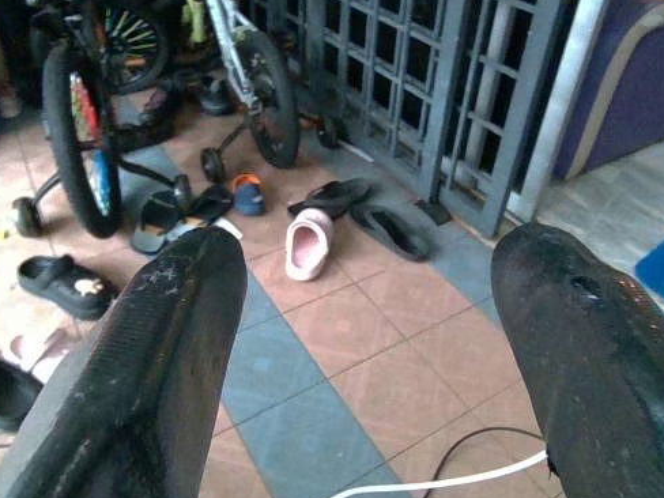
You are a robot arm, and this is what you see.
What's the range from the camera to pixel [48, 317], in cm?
About 107.1 centimetres.
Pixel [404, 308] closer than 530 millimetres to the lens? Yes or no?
No.
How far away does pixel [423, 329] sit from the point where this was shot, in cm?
About 107.5 centimetres.
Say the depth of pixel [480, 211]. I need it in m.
About 1.248 metres.
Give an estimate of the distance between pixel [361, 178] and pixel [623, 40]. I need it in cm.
About 66.3 centimetres.
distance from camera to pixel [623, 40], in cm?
About 115.8 centimetres.
